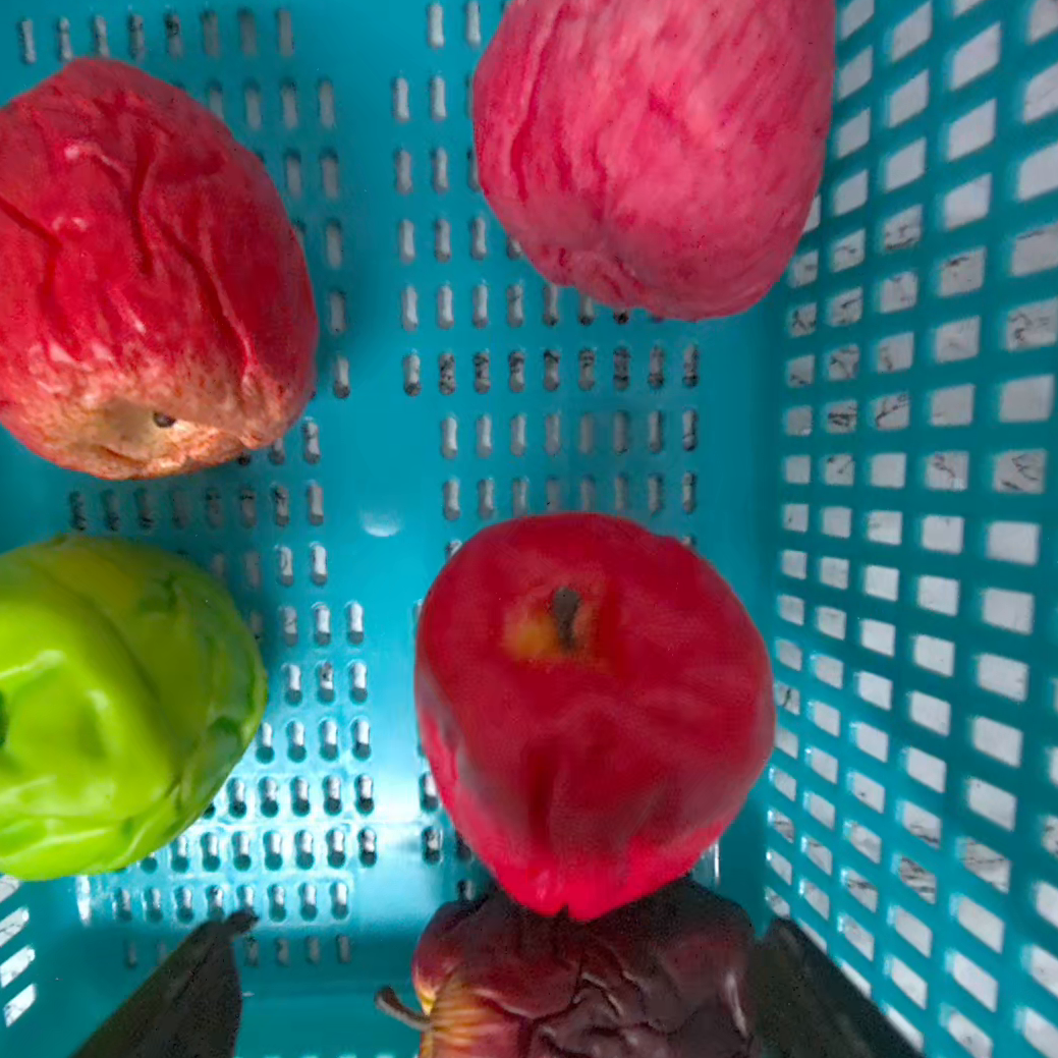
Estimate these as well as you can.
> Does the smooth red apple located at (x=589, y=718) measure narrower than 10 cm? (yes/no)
Yes.
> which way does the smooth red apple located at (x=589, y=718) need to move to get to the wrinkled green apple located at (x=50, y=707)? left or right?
Left.
